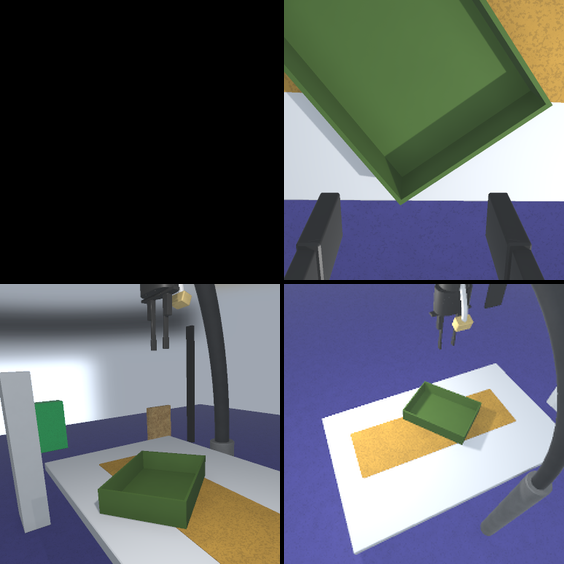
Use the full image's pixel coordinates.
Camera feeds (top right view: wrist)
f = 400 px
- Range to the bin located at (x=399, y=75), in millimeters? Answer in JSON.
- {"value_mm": 446}
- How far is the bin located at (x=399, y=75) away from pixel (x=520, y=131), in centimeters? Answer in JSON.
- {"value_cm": 16}
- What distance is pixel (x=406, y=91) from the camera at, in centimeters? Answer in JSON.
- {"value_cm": 45}
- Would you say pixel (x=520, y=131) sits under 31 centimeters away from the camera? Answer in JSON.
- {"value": false}
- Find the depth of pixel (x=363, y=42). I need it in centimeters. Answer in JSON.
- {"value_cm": 43}
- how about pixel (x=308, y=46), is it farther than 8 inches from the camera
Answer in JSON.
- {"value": true}
